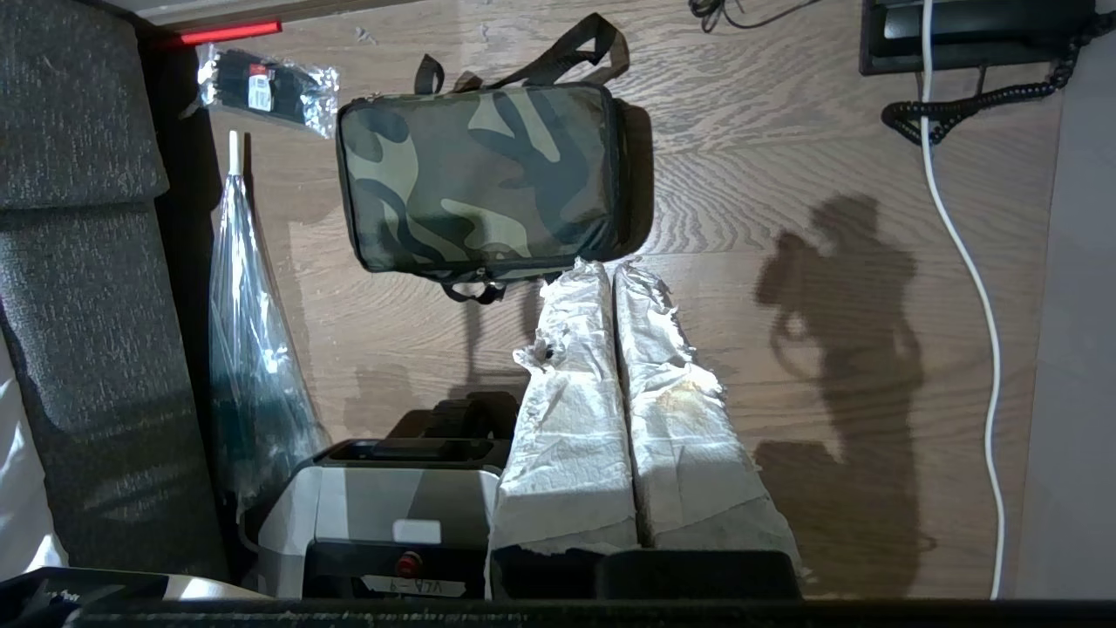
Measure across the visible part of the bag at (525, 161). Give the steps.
Real span ~ 33.4 cm
Opposite edges: (345, 207), (624, 137)
Span in pixels = sqrt((624 - 345)**2 + (207 - 137)**2) = 288 px
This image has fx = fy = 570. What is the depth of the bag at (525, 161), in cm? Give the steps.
Depth = focal length * real span / span in pixels = 570 * 33.4 / 288 = 66.1 cm
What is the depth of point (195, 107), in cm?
87.2
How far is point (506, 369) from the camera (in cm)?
86.0
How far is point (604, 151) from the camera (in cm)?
59.9
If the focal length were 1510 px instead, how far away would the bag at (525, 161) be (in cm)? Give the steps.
Depth = focal length * real span / span in pixels = 1510 * 33.4 / 288 = 175.1 cm
